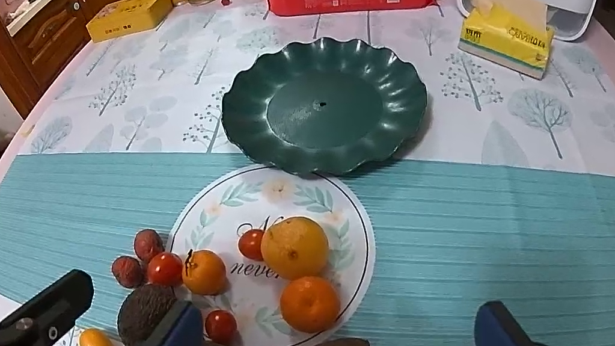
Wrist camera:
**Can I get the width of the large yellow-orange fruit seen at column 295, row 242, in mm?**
54 millimeters wide.

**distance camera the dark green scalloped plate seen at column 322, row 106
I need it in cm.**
I'd say 42.5 centimeters.

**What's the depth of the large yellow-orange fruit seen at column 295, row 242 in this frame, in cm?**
Looks like 28.0 centimeters.

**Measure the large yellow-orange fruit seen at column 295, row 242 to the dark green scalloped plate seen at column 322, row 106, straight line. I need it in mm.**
That's roughly 204 millimeters.

